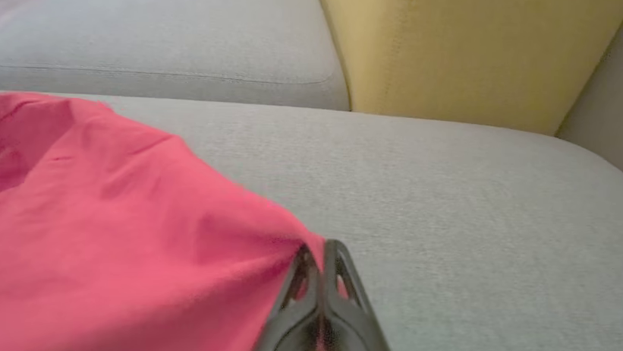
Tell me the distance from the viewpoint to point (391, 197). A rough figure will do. 28 cm
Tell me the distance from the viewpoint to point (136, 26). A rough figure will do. 56 cm
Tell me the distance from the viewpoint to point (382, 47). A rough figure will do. 48 cm
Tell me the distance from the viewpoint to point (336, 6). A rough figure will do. 74 cm
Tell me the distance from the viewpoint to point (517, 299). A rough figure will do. 23 cm
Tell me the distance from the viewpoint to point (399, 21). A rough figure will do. 45 cm
